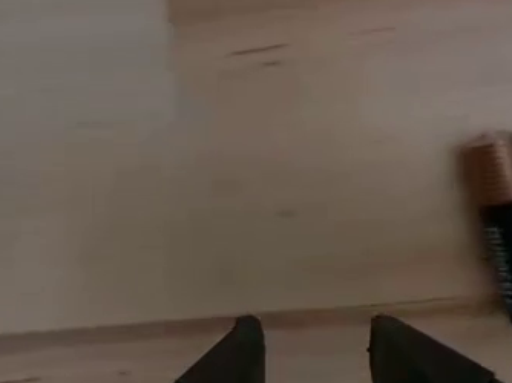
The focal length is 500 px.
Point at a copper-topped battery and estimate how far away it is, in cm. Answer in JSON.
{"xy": [491, 152], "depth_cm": 10.3}
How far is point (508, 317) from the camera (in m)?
0.117
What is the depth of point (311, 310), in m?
0.117
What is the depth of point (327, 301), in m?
0.116
